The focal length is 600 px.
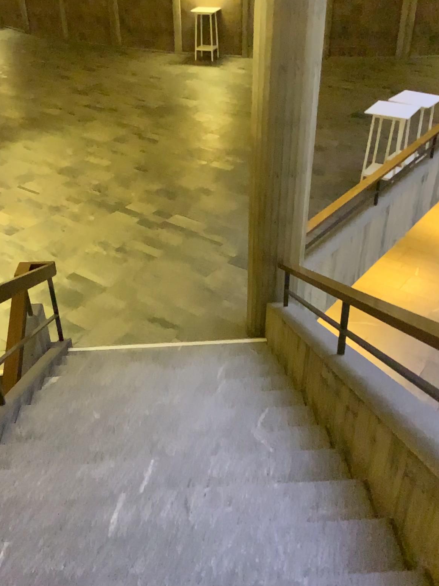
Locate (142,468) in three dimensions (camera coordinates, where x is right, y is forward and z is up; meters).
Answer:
(-0.39, 3.08, -0.90)

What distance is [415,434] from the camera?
220 centimetres

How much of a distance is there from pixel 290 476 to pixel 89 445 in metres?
1.18

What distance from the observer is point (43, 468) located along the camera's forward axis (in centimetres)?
310

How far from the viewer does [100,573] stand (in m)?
2.17

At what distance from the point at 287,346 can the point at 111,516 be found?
7.43 feet

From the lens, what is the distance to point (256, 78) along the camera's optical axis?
15.5ft

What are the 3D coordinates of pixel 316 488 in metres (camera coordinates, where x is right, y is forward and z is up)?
(0.45, 2.82, -0.91)

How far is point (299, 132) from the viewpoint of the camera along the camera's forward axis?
482 cm

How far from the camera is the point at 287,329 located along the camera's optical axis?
4.53 metres

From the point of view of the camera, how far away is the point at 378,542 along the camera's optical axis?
2.33 meters

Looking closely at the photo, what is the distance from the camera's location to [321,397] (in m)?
3.60

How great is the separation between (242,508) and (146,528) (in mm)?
438

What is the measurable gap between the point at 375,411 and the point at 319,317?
1630 mm

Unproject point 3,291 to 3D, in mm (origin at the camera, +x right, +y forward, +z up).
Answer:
(-1260, 3502, 5)

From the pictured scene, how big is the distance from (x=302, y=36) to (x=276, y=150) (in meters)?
0.86

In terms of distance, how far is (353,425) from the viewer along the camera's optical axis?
293 centimetres
